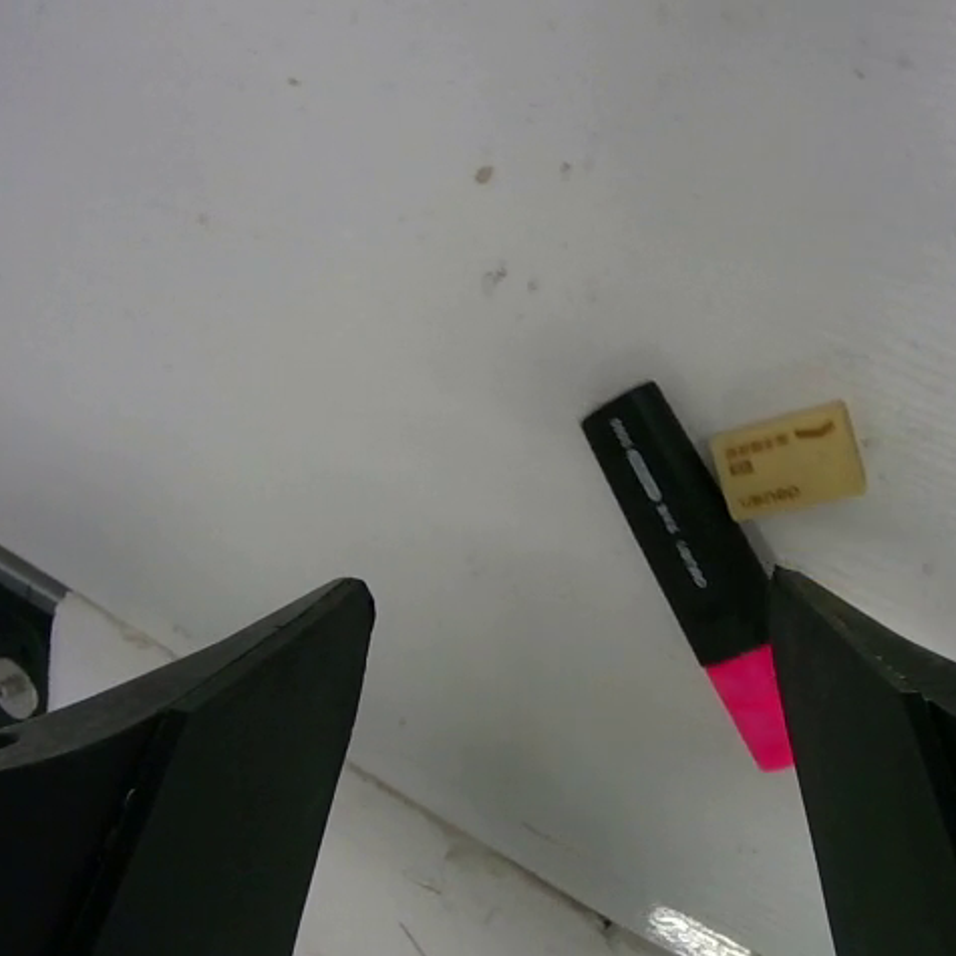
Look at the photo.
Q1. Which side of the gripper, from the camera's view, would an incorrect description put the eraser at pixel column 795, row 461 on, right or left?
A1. Left.

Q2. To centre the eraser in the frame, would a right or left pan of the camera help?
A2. Right.

